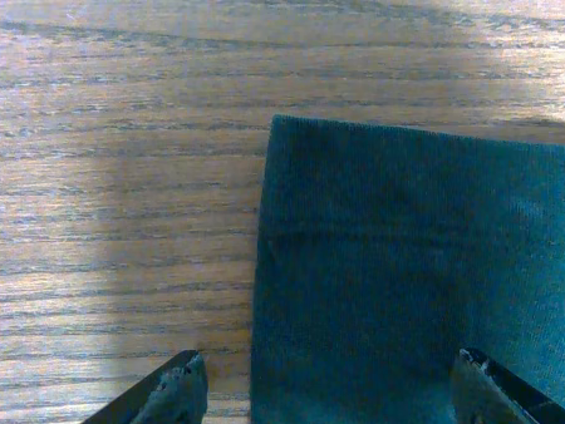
- depth of the cloth @ x=535, y=252: 10.0 cm
- gripper line to the cloth @ x=535, y=252, vertical (wrist cam): up: 2.2 cm
- the cloth @ x=535, y=252 left/right from fingers: right: 5.2 cm
